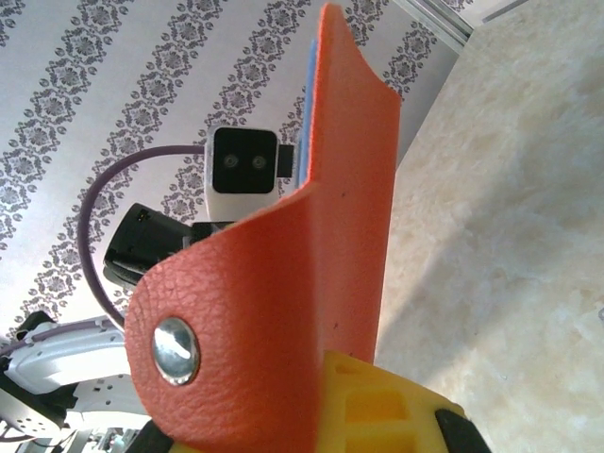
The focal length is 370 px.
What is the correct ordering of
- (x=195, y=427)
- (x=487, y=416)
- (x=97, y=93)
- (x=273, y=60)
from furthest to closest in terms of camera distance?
(x=273, y=60) → (x=97, y=93) → (x=487, y=416) → (x=195, y=427)

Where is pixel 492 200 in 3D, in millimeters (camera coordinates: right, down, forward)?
(238, -38, 463)

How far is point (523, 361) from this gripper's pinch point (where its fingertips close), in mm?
321

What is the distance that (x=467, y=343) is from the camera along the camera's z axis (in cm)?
39.4

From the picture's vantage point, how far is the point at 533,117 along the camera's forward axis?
46.6 centimetres

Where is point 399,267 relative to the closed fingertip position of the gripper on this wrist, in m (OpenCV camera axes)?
(0.151, 0.022, 0.483)

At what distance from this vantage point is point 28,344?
0.39 meters

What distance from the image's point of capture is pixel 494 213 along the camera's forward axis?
1.473 feet

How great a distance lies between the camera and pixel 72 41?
64.3 centimetres

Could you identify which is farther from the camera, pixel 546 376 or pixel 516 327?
pixel 516 327

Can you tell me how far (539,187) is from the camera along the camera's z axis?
40.6 centimetres

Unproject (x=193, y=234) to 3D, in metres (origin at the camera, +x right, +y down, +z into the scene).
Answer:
(-0.066, 0.002, 0.226)

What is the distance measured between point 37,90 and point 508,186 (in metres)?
0.77

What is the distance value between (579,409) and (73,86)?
2.697ft

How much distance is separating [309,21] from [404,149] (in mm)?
328

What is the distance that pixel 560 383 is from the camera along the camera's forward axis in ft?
0.97

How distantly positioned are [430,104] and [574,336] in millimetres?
631

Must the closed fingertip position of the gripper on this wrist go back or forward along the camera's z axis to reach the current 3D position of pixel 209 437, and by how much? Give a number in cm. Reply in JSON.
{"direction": "back", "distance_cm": 3.7}

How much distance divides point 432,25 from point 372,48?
0.469 feet

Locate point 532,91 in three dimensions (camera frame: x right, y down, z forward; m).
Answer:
(0.309, -0.187, 0.492)

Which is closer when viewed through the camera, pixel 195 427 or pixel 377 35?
pixel 195 427

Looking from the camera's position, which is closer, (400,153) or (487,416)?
(487,416)

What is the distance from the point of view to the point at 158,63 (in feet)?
2.23

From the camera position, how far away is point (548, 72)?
48.1 cm

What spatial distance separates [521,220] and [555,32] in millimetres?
300

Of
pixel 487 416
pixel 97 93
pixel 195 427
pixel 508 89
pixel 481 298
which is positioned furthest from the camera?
pixel 97 93

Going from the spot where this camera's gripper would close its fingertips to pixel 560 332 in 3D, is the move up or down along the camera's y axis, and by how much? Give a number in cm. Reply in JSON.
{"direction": "down", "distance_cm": 5.2}
